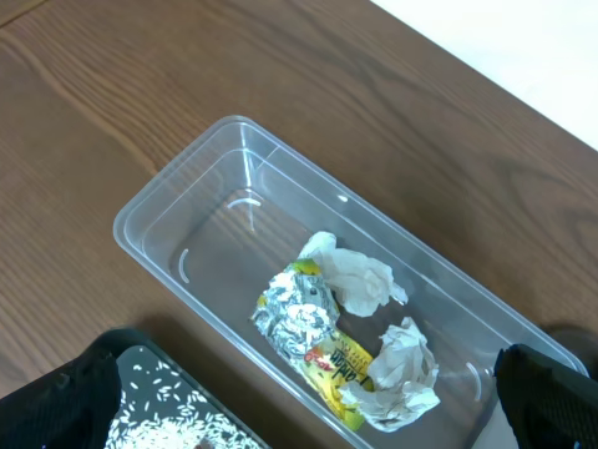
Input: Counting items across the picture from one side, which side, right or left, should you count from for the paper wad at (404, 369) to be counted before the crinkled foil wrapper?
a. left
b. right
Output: b
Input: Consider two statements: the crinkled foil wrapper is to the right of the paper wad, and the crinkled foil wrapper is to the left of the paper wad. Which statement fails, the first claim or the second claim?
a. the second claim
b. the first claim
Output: b
